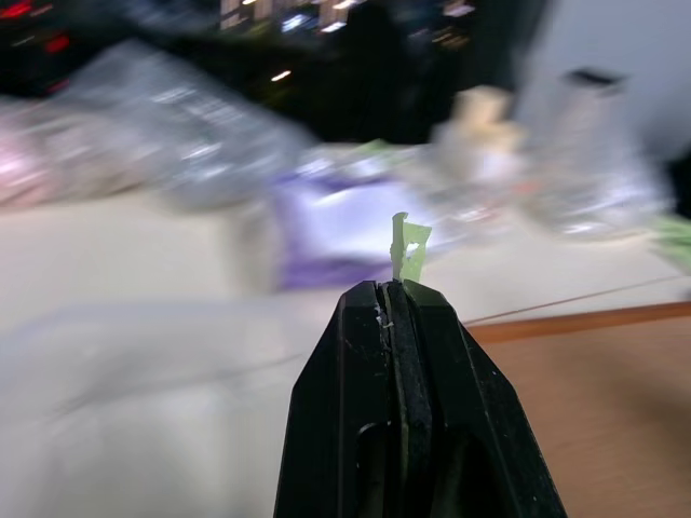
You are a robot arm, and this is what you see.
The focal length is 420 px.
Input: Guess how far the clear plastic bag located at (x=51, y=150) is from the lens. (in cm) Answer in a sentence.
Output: The depth is 37.2 centimetres.
